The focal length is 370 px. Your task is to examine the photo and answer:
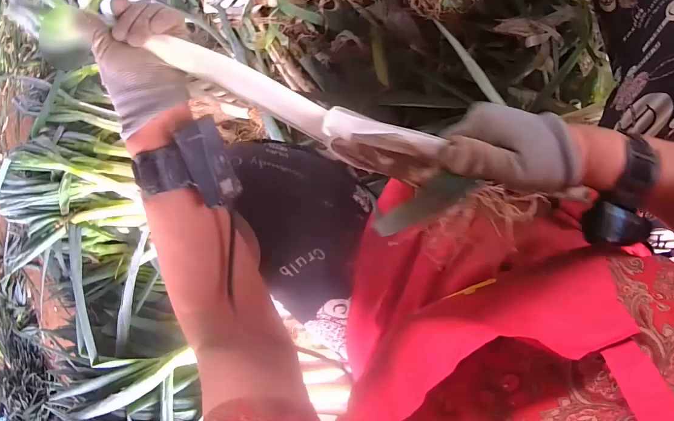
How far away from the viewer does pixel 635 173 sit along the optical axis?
221 mm

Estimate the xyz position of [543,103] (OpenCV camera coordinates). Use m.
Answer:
(0.333, -0.165, 0.516)

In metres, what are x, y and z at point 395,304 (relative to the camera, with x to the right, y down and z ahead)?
(0.061, 0.102, 0.391)

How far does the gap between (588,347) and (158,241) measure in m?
0.33

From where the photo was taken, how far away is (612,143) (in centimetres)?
22.7

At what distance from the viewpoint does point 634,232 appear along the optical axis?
9.26 inches

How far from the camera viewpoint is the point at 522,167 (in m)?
0.23

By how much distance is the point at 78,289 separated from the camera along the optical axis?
2.282 ft

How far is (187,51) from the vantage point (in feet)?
0.85

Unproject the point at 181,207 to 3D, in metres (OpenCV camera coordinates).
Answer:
(-0.128, 0.001, 0.290)

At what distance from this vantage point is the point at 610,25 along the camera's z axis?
42.5 centimetres

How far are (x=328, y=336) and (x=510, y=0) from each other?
59.6cm

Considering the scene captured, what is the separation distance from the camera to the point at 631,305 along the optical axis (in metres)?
0.19

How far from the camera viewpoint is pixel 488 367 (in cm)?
22.2

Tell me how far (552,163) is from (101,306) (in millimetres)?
1027

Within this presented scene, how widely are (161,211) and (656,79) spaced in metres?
0.54
